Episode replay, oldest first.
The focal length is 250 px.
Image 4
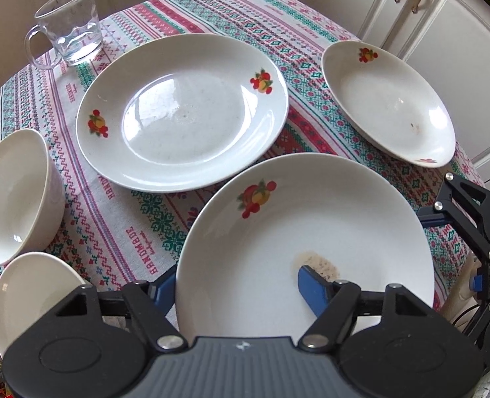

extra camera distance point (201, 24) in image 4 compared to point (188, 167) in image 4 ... 75 millimetres
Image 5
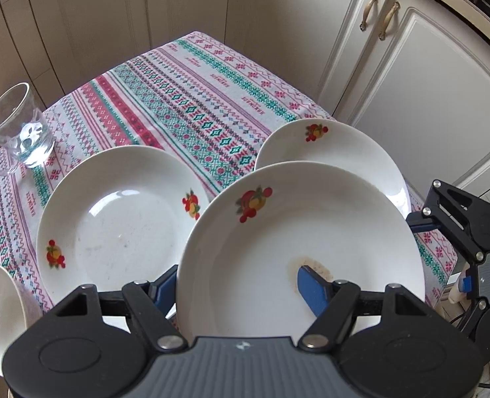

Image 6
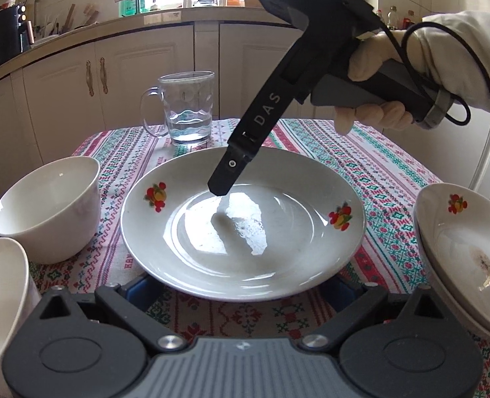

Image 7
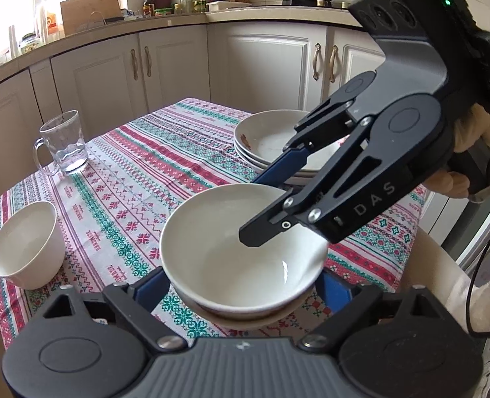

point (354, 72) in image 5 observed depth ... 670 millimetres
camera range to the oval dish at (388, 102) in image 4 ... 240 millimetres
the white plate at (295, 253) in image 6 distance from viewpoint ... 170 millimetres
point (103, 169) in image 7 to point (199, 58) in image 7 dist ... 961 millimetres
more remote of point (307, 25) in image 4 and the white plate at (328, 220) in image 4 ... point (307, 25) in image 4
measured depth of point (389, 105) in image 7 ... 106 millimetres
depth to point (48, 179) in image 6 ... 181 millimetres
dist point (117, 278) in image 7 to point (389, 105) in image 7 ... 259 millimetres
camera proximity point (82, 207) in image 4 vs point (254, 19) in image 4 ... point (82, 207) in image 4
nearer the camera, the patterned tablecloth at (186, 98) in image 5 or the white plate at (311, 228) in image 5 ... the white plate
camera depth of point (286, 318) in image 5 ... 140 millimetres
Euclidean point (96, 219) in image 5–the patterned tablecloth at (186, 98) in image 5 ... 194 millimetres
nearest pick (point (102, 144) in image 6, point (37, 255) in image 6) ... point (37, 255) in image 6
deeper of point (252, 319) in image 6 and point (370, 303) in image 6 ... point (252, 319) in image 6
